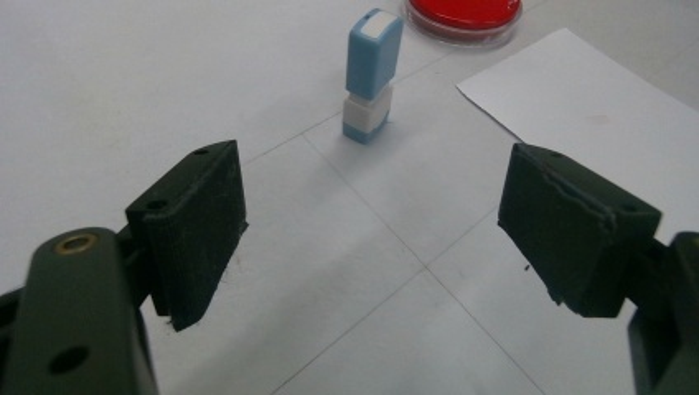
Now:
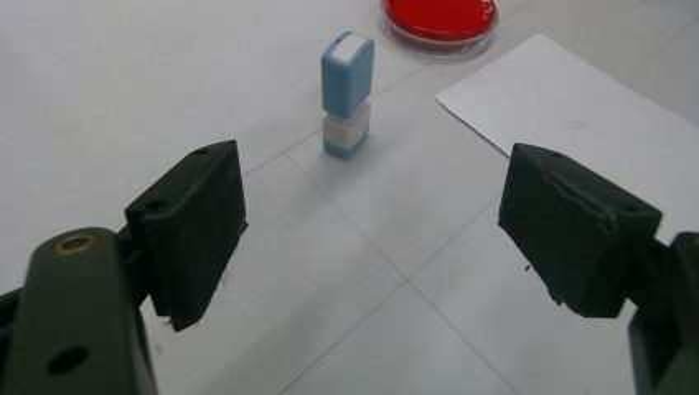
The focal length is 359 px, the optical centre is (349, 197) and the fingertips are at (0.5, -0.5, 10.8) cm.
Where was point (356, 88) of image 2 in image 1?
[383, 67]
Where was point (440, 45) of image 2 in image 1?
[463, 34]
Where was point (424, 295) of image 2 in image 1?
[442, 282]
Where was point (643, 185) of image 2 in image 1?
[665, 183]
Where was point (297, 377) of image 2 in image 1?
[311, 360]
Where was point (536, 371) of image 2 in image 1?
[553, 362]
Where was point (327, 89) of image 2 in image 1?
[352, 68]
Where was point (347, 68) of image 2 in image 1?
[376, 45]
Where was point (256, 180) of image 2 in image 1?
[272, 159]
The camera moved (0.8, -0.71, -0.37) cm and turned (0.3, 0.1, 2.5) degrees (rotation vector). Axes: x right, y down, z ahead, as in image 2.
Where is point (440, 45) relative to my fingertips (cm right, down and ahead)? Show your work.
Match in image 1: (463, 34)
Lens distortion: small
Corrected for the turn = (463, 34) rotated by (-0.3, -0.1, -2.5) degrees = (455, 32)
Shift in x = 455 - 440 = 15 px
Pixels from centre = 455 - 349 = 106 px
Depth = (focal length * move right - pixels from centre * move ahead) / shift = (359 * 0.8 - 106 * (-0.37)) / 15 = (287.2 - (-39.22)) / 15 = 326.42 / 15 = 21.8 cm
Right of the camera ~ 5.6 cm
Down from the camera ~ -9.3 cm
Offset = (right, down, depth) - fingertips = (5.6, -9.3, 21.8) - (0.5, -0.5, 10.8) = (5.1, -8.8, 11.0) cm
Would the fingertips close on that exact spot? no
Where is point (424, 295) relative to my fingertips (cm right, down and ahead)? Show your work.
Match in image 1: (442, 282)
Lens distortion: small
Corrected for the turn = (442, 282) rotated by (-0.3, -0.1, -2.5) degrees = (445, 280)
Shift in x = 445 - 424 = 21 px
Pixels from centre = 445 - 349 = 96 px
Depth = (focal length * move right - pixels from centre * move ahead) / shift = (359 * 0.8 - 96 * (-0.37)) / 21 = (287.2 - (-35.52)) / 21 = 322.72 / 21 = 15.4 cm
Right of the camera = (x - centre x) * depth / focal length = (424 - 349) * 15.4 / 359 = 3.2 cm
Down from the camera = (y - centre y) * depth / focal length = (295 - 197) * 15.4 / 359 = 4.2 cm
Offset = (right, down, depth) - fingertips = (3.2, 4.2, 15.4) - (0.5, -0.5, 10.8) = (2.7, 4.7, 4.6) cm
Would the fingertips close on that exact spot? no
